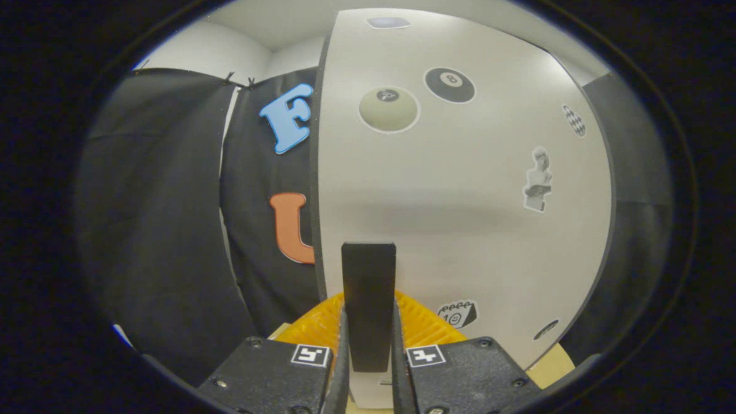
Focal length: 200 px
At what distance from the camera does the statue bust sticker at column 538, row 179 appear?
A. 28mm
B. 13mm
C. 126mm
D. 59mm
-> C. 126mm
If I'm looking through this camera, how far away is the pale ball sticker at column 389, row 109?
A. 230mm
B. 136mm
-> B. 136mm
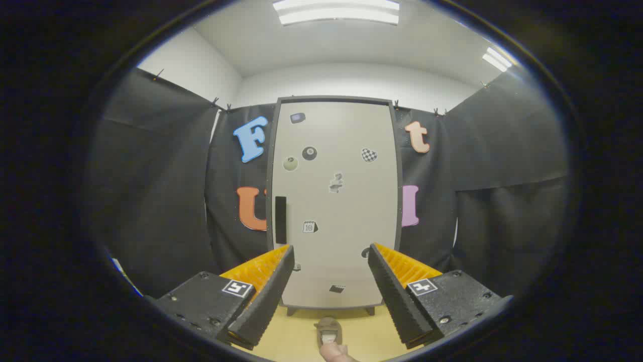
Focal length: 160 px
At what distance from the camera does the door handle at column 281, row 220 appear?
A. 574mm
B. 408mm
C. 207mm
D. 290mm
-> B. 408mm
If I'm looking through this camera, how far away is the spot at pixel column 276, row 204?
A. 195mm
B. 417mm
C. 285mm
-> B. 417mm
